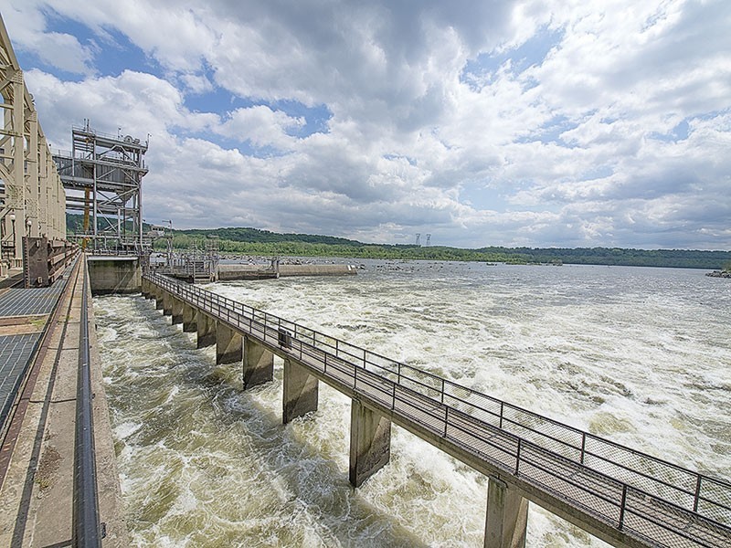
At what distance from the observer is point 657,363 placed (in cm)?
2183

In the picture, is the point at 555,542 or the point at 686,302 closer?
the point at 555,542

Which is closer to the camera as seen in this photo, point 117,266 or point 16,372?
point 16,372

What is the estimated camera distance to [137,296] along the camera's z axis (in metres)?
40.5

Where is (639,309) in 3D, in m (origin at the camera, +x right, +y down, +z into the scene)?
(34.71, 4.46, 43.88)

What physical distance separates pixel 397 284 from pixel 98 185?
159 feet

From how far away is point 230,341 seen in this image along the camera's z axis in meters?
18.5

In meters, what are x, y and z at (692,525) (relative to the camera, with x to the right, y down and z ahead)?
(5.53, 4.26, 5.86)

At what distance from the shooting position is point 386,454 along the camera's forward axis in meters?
10.6

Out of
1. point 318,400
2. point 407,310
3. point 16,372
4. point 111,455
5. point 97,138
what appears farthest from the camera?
point 97,138

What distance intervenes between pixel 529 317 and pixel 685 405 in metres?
19.1

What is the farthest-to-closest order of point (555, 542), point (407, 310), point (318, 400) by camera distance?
point (407, 310) > point (318, 400) > point (555, 542)

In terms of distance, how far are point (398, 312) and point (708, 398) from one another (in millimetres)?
22786

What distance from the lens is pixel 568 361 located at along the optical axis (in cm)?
2130

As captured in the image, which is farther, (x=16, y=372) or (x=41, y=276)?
(x=41, y=276)

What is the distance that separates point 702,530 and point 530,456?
2.74 metres

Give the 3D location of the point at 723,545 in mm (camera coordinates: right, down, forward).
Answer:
(5651, 4294, 5465)

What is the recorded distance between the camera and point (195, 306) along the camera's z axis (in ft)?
72.0

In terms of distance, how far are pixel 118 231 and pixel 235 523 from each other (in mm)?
52688

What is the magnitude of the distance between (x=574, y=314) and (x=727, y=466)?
29199 millimetres

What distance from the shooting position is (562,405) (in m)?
15.2

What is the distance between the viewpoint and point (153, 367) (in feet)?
58.4

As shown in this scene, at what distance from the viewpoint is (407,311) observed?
3578cm
